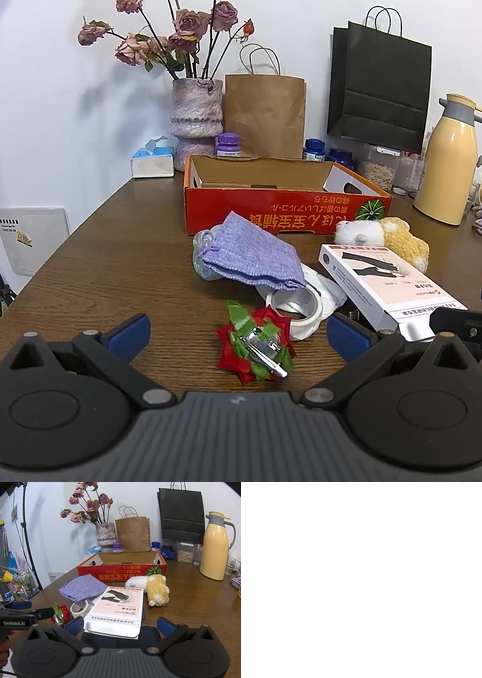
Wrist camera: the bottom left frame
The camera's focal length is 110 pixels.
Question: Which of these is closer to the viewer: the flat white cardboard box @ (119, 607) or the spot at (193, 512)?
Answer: The flat white cardboard box @ (119, 607).

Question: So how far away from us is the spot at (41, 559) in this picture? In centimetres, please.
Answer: 112.1 centimetres.

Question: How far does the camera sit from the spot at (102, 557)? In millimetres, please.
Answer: 605 millimetres.

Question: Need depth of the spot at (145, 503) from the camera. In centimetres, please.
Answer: 54.3 centimetres.

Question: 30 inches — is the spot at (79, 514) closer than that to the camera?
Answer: Yep.

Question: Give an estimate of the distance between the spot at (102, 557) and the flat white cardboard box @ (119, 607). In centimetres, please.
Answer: 46.0 centimetres.

